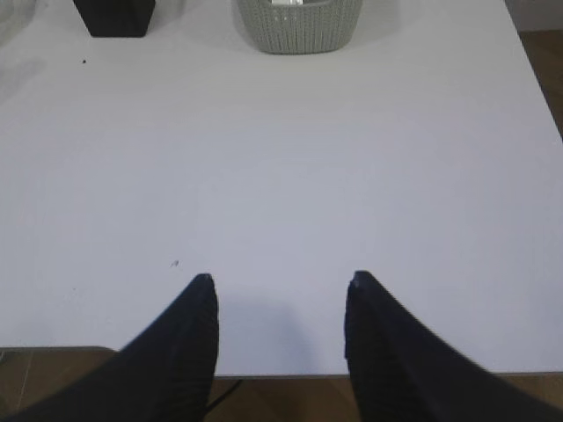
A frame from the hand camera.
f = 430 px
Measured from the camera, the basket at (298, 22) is 480 mm away.
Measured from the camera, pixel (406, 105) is 480 mm away.
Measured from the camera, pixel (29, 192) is 453 mm away.
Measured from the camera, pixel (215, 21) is 571 mm away.
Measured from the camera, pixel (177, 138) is 477 mm away.
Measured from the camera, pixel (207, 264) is 401 mm away.
